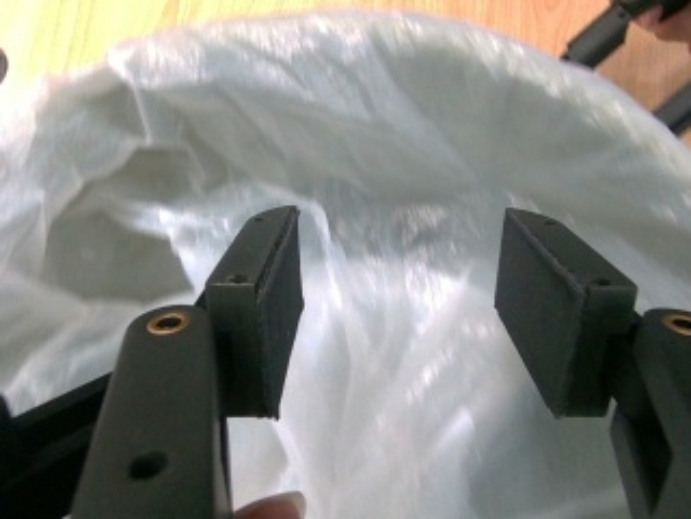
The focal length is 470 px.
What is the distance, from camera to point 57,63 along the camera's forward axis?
356mm

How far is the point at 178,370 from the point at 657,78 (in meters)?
0.366

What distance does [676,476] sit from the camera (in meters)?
0.055

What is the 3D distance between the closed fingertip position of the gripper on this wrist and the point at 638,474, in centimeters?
6.3

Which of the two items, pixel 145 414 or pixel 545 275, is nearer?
pixel 145 414

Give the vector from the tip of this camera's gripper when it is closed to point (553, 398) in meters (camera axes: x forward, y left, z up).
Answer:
(-0.023, -0.027, -0.030)

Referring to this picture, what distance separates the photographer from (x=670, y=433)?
58mm

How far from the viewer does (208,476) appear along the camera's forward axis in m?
0.050

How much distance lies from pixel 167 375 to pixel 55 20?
40.7cm

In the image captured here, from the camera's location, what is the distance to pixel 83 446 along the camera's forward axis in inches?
2.77

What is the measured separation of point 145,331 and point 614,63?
0.355m

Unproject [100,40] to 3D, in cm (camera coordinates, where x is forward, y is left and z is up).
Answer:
(35.6, 18.1, 16.3)

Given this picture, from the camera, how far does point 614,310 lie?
7.4cm

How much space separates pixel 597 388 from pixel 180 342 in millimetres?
70

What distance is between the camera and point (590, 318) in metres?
0.075

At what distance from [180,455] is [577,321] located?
6.3cm

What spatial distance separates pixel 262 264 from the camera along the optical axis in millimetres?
84

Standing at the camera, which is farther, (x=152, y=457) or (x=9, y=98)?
(x=9, y=98)

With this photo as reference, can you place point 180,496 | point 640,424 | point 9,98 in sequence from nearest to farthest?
point 180,496 → point 640,424 → point 9,98

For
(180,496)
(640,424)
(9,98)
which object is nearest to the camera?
(180,496)

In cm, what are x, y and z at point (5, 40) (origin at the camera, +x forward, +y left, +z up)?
(36.5, 25.4, 16.5)

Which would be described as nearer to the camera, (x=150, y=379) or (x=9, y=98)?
(x=150, y=379)

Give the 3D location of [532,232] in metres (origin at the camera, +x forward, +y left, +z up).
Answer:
(0.096, -0.039, 0.006)

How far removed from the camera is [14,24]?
367 millimetres

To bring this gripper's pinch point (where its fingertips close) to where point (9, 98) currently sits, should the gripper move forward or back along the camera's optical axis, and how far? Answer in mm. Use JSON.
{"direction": "forward", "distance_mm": 247}

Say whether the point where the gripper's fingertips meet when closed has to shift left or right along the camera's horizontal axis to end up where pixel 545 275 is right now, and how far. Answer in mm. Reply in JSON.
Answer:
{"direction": "right", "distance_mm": 27}

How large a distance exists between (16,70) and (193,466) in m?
0.415
